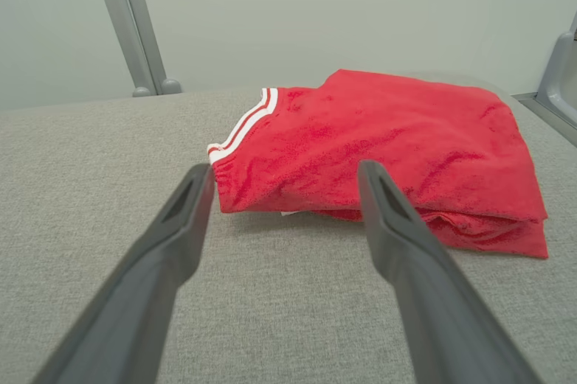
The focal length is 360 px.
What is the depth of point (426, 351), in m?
0.065
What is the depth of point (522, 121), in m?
0.348
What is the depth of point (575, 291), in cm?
20.3
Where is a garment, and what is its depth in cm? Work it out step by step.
Location: (434, 129)
Edge pixels: (231, 133), (535, 177)
Apparent size = sqrt((535 - 231)**2 + (177 - 133)**2) = 307 px
Real size ~ 20.2 cm
Depth = focal length * real size / apparent size = 360 * 20.2 / 307 = 23.7 cm
